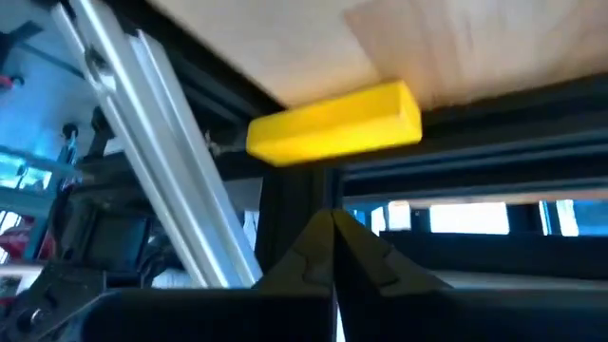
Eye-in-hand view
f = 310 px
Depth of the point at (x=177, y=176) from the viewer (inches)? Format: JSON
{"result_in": 3.9}
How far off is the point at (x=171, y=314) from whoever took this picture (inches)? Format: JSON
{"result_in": 1.4}
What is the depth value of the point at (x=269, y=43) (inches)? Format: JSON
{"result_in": 3.6}
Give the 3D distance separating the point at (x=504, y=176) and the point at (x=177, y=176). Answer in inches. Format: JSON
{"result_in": 4.8}
